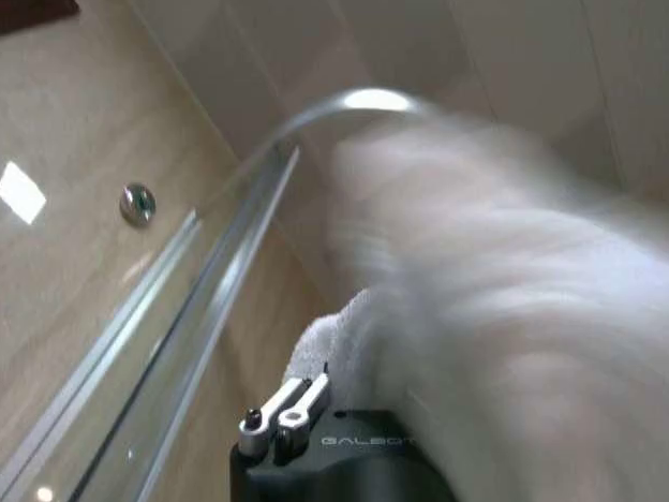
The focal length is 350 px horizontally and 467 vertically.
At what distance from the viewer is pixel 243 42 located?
4.138 feet

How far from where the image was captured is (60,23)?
1027 mm

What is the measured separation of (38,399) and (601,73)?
1604 mm

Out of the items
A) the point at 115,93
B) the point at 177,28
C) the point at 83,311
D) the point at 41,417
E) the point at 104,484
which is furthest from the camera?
the point at 177,28

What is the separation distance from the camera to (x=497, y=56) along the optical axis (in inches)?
43.97

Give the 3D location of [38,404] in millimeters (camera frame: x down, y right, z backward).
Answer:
(229, -587, -689)

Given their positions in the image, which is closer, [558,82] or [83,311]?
[83,311]

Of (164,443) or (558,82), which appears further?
(558,82)

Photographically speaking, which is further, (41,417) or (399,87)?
(399,87)

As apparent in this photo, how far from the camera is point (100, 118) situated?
1.03m

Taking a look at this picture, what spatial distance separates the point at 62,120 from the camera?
3.064ft

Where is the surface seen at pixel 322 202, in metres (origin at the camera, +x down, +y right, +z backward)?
(-0.149, -0.050, -1.410)

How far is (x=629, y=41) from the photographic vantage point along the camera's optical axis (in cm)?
101.7

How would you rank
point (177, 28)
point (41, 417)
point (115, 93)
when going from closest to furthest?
point (41, 417) → point (115, 93) → point (177, 28)

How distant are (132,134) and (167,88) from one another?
26.5 centimetres

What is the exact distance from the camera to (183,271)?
3.337ft

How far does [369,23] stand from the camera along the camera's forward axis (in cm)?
115.4

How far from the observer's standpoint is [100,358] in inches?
30.22

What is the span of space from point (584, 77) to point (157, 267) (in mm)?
1362

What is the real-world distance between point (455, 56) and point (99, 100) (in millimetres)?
1115

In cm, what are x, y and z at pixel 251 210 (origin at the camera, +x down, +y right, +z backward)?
(-6.3, -17.3, -72.5)

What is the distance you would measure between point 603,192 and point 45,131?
5.679 feet

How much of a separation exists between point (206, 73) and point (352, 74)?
56.0 cm
